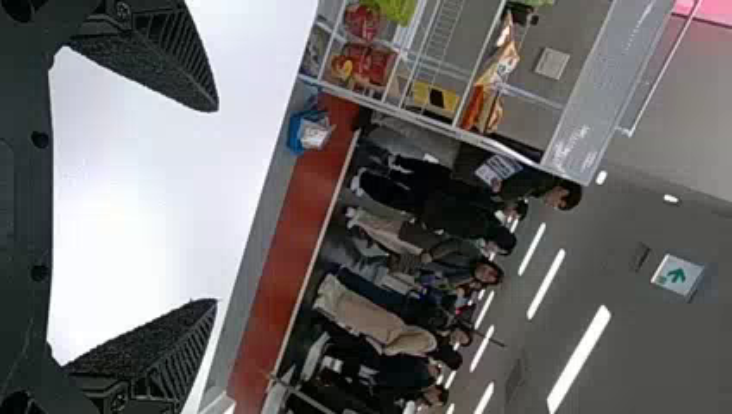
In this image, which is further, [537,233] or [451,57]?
[537,233]

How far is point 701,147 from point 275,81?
203.5 centimetres

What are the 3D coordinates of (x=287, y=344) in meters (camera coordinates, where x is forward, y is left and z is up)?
(3.694, 0.781, -1.376)

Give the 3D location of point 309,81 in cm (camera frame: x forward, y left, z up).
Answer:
(144.1, 21.8, 47.8)

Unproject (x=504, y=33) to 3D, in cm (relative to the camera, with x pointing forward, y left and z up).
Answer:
(126.2, -47.1, 58.5)

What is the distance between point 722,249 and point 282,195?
9.832ft

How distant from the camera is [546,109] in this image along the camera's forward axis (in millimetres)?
1876

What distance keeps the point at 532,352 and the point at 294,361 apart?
3362 mm

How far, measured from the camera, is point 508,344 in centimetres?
669.7

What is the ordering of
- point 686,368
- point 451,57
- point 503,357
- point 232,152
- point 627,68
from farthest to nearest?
point 503,357
point 686,368
point 451,57
point 627,68
point 232,152

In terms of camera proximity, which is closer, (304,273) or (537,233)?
(304,273)

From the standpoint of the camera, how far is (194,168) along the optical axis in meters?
0.403

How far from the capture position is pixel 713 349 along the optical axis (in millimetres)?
2244

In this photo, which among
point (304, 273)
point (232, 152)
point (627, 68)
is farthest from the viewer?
point (304, 273)

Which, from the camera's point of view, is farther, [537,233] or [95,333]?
[537,233]

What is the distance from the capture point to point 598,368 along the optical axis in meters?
3.393

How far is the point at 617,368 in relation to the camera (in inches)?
122.96

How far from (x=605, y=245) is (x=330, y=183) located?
3.555 meters

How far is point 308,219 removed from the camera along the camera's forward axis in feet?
9.753

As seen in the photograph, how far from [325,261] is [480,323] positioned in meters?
4.783

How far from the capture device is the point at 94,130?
28.9 cm

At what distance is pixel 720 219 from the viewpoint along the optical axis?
104.90 inches

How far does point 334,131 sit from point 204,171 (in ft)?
7.955
